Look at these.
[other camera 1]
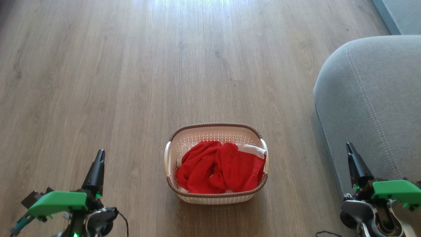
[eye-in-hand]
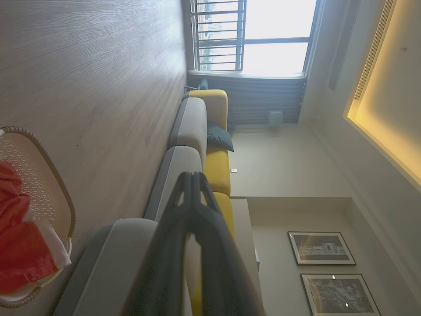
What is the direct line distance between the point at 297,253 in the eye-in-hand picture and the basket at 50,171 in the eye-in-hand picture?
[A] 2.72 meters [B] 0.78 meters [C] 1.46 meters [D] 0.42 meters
A
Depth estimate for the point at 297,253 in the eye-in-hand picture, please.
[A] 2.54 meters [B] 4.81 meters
A
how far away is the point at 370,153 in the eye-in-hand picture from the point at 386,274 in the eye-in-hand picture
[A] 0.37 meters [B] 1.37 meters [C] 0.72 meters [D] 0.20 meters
B
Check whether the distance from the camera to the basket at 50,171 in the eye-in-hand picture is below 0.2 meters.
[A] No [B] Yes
A
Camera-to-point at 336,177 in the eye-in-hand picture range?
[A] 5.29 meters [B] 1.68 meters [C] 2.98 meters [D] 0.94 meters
C
